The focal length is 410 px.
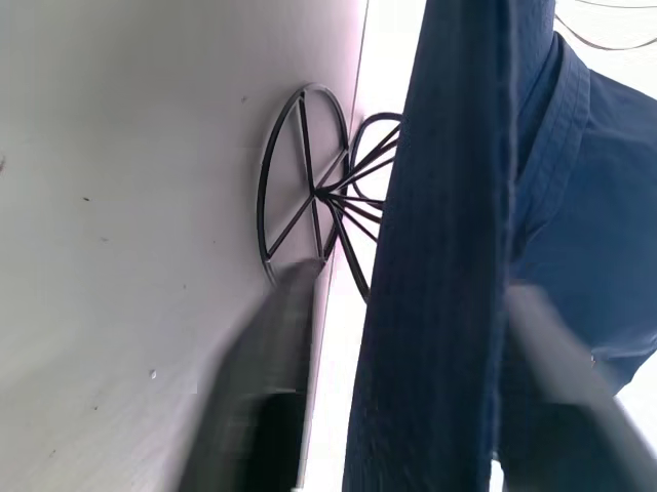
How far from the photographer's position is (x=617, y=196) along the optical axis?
16.5cm

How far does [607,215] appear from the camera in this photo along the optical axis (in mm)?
161

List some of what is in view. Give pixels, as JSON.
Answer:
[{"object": "hat stand", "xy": [309, 189]}]

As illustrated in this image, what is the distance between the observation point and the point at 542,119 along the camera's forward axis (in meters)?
0.15

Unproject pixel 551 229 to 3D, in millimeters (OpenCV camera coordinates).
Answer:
(88, -6, 156)

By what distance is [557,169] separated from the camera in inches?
5.96

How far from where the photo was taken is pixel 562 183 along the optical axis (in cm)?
15.0

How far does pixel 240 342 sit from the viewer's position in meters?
0.07

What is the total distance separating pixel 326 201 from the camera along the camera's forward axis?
31.8cm

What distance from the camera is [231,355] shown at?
6.8 cm
